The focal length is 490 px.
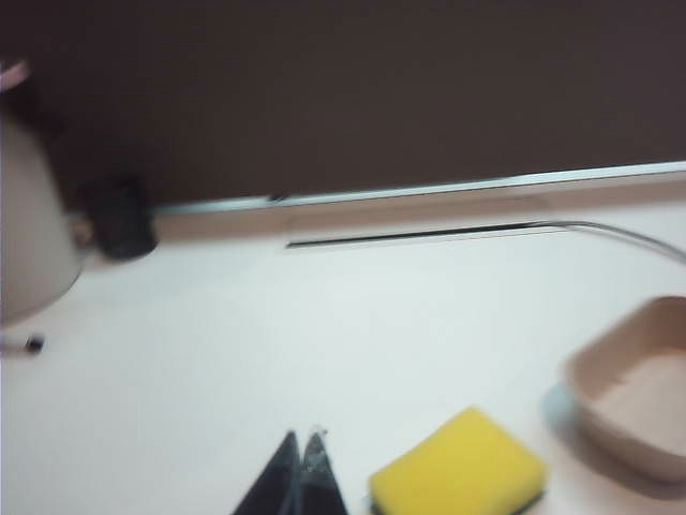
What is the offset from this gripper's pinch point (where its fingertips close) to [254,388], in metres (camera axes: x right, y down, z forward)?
(-0.078, 0.078, 0.341)

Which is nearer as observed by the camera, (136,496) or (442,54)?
(136,496)

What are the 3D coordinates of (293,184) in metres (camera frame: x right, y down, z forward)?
(-0.090, -0.114, 0.741)

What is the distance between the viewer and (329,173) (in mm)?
733

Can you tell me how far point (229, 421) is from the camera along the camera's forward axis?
0.406 m

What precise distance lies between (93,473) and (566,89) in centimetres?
70.1

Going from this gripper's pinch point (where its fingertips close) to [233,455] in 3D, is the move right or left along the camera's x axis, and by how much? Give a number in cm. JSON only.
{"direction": "left", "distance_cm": 8.2}

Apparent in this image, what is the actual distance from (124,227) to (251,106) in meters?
0.232

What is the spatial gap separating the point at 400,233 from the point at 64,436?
0.441 meters

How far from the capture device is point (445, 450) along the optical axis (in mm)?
332

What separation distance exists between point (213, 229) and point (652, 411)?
0.568 meters

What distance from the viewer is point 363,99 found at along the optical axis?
0.671 meters

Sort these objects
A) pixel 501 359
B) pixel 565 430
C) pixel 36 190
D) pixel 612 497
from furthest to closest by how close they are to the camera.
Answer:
1. pixel 36 190
2. pixel 501 359
3. pixel 565 430
4. pixel 612 497

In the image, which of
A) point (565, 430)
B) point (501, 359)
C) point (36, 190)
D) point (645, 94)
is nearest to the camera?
point (565, 430)

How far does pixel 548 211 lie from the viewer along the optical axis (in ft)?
2.271

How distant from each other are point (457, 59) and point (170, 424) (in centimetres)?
54.9

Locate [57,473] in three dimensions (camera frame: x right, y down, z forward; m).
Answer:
(-0.224, 0.163, 0.371)

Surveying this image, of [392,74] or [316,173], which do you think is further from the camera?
[316,173]

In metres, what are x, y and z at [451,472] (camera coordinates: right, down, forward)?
(0.065, 0.139, 0.318)

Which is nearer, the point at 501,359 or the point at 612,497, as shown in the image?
the point at 612,497

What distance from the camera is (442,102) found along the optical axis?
0.678m

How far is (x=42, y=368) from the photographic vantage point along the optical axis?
0.474 metres

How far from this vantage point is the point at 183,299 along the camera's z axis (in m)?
0.561

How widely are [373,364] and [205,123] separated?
0.430 m

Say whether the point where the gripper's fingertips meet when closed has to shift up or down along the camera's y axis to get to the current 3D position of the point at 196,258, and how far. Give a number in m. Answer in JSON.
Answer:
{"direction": "up", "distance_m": 0.039}

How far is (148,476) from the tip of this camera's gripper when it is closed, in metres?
0.329

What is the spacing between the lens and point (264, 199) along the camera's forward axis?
0.764 metres
